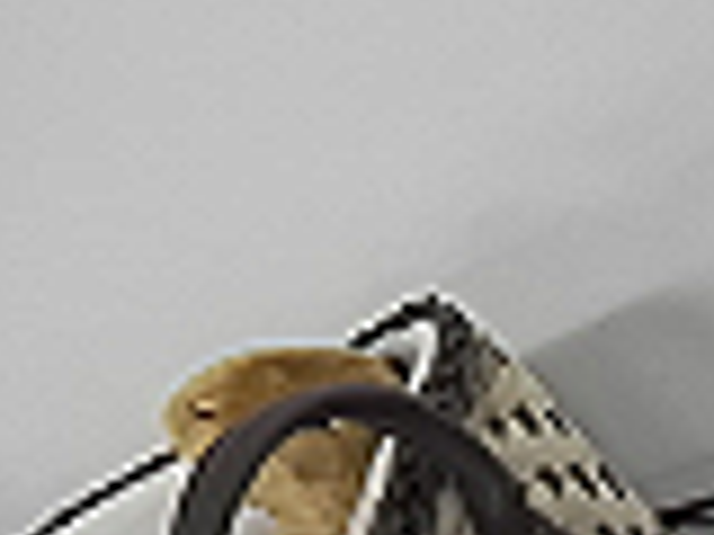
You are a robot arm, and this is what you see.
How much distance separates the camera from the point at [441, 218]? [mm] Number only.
342

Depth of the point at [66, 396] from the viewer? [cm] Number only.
52.4

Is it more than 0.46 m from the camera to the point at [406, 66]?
No

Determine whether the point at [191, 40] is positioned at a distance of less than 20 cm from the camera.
No

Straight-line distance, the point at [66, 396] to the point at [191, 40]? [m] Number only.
0.296

